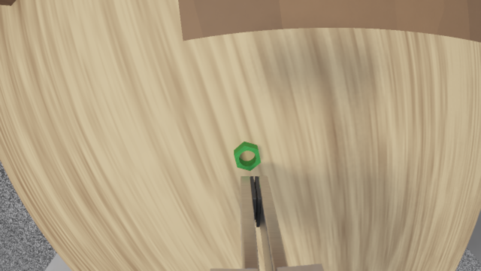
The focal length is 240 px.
### does the gripper's pointing line pass within 20mm of the nut
yes

### Report the distance the nut lies ahead of the fingertips along the gripper's heading.
Estimated 22mm.

### Before grasping the point at (424, 264), does the gripper need to go left?
no

### left or right of the jaws: the point at (5, 89)
Left, no doubt.

